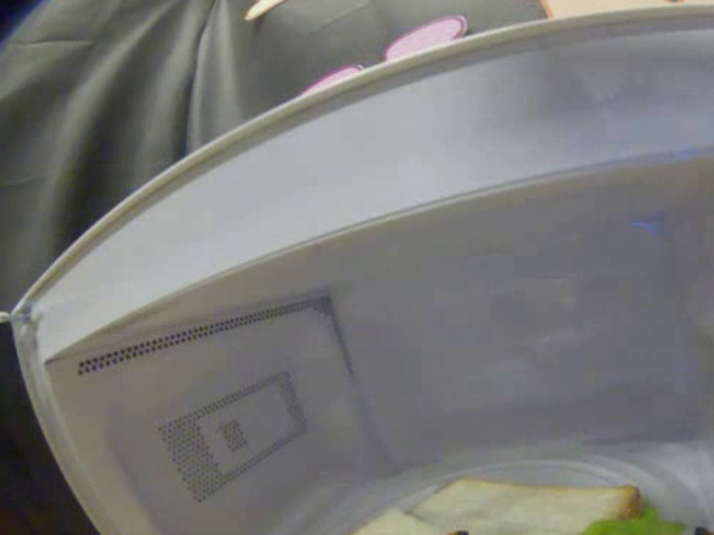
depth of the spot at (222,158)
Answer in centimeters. Approximately 10.8 cm
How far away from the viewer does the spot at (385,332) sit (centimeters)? Approximately 43.2 cm
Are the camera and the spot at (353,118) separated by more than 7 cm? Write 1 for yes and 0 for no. 1
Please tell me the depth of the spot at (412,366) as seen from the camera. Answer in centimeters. Approximately 42.6 cm
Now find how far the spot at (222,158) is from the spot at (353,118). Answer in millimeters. Approximately 37 mm
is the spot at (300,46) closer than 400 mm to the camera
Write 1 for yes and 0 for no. 0
